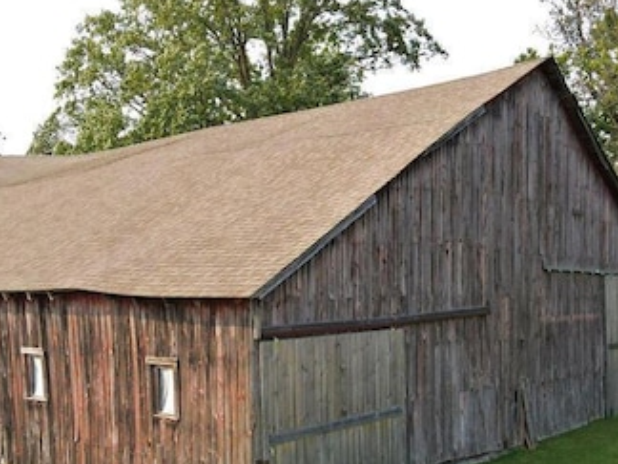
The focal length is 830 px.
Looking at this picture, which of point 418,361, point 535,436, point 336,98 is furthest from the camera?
point 336,98

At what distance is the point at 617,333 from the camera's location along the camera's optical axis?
2091 cm

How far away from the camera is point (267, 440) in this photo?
36.1 feet

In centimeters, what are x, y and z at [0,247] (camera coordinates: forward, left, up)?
(1822, 667, -35)

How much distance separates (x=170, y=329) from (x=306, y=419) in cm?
238

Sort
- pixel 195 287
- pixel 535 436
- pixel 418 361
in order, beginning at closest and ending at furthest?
pixel 195 287 < pixel 418 361 < pixel 535 436

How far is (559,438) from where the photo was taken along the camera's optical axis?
17357 mm

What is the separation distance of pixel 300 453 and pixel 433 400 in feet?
12.2

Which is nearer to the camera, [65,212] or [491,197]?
[491,197]

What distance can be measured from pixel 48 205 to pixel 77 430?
852 cm

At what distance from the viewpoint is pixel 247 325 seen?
36.2 ft

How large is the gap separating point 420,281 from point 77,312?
5.76m

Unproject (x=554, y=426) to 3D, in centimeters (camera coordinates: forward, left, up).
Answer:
(1761, -528, -419)

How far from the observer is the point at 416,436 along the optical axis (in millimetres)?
13818

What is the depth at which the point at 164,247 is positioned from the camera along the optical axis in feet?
45.3

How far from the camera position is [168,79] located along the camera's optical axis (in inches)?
1384

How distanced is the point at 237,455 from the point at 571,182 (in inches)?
449

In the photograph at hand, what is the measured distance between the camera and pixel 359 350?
41.3ft

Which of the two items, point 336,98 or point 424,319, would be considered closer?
point 424,319

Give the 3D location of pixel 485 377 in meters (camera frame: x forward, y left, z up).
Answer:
(15.67, -3.36, -2.77)

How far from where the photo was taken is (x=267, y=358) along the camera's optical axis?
11126mm

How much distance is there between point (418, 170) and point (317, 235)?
10.3 ft

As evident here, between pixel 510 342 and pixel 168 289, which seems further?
pixel 510 342
